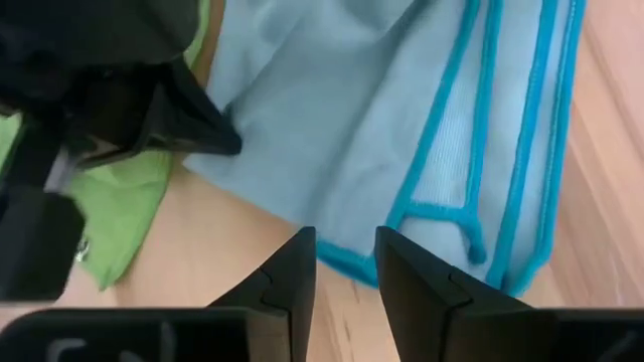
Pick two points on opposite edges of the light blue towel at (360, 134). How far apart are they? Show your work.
Real size ≈ 17.4 cm
Edges: (238, 127), (563, 148)
Size in pixels = √((563 - 238)² + (148 - 127)²) = 326 px
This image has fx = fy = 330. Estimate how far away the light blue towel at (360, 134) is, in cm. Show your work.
Distance = focal length · real size / size in pixels = 330 · 17.4 / 326 = 17.6 cm
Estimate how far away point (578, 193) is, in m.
0.151
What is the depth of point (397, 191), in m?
0.168
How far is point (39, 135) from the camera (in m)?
0.119
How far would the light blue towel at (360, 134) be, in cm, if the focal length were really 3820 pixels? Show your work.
Distance = focal length · real size / size in pixels = 3820 · 17.4 / 326 = 203.9 cm
